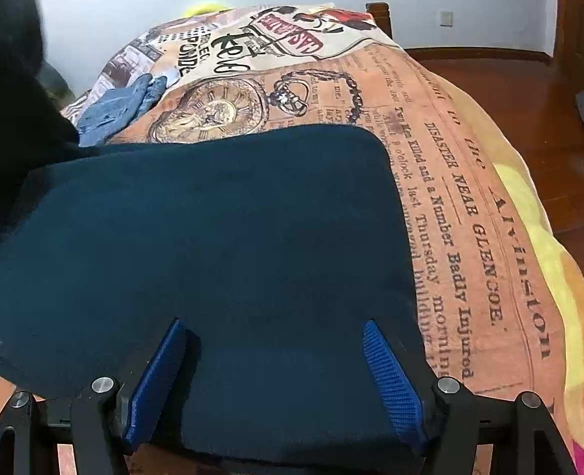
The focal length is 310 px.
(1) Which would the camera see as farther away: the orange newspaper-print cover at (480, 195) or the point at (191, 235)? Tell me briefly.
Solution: The orange newspaper-print cover is further away.
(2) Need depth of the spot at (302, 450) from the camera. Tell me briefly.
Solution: Estimated at 8.5 centimeters.
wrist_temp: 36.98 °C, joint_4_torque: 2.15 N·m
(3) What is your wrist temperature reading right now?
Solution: 36.98 °C
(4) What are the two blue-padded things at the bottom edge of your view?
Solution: My gripper's fingers.
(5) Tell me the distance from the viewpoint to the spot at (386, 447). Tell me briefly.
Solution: The depth is 8.5 centimeters.
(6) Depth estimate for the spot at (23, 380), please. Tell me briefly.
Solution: Looks like 9.4 centimeters.
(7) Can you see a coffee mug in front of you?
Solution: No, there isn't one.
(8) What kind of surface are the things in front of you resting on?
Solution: They are on a bed-like surface covered with printed fabric.
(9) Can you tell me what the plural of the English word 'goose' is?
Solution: Geese.
